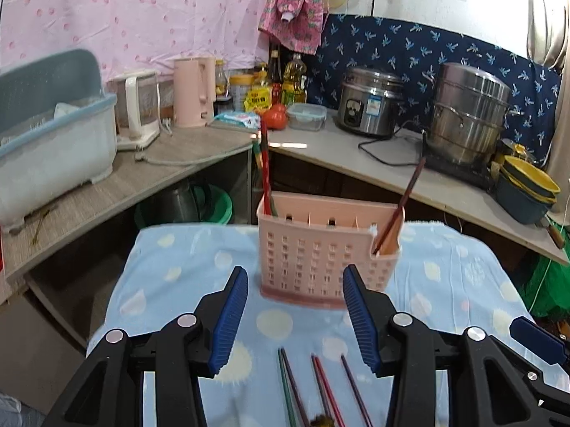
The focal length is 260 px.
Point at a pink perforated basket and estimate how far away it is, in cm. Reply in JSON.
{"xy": [315, 237], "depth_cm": 29.5}
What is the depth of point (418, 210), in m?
0.700
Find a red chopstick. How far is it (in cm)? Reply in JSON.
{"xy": [315, 359], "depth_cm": 28.4}
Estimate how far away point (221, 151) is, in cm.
65.1
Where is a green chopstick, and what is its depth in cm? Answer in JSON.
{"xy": [285, 385], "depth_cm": 25.1}
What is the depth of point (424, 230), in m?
0.508
